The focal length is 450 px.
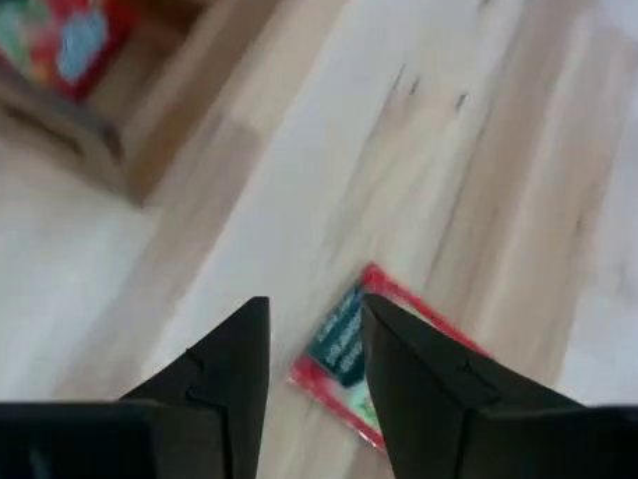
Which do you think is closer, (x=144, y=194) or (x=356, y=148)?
(x=144, y=194)

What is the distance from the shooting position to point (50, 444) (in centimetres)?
3.3

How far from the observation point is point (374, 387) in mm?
97

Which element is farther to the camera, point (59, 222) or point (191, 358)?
point (59, 222)

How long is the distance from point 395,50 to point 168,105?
0.478ft

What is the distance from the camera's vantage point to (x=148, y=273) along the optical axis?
7.68 inches

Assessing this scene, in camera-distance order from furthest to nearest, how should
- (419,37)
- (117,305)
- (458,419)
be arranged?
(419,37) → (117,305) → (458,419)

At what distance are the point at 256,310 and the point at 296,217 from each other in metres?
0.126

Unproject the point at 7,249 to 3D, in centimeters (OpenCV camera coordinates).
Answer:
(-13.5, 0.4, 18.3)

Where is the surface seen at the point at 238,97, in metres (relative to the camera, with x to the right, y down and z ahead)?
(-0.042, -0.073, 0.228)

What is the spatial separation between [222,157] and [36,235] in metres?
0.091

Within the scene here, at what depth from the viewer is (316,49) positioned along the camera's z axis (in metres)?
0.247

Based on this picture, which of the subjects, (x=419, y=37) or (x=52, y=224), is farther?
(x=419, y=37)

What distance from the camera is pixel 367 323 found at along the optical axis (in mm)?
100

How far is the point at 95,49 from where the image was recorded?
195mm

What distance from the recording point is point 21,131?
17.7cm

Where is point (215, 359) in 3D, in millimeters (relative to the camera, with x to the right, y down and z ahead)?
(-17, 19, 71)

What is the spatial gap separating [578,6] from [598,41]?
0.027m

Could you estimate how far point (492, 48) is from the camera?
0.904ft

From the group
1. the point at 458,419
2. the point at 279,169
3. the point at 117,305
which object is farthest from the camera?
the point at 279,169

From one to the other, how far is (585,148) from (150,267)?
0.809 ft

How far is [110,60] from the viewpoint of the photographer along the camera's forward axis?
209mm
